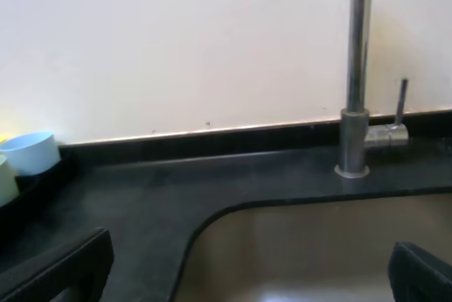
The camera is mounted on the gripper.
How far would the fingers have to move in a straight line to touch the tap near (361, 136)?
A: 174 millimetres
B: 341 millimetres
B

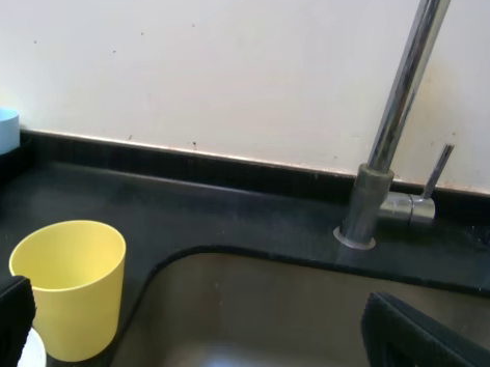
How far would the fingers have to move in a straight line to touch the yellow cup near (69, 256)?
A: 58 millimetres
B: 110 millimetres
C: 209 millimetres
C

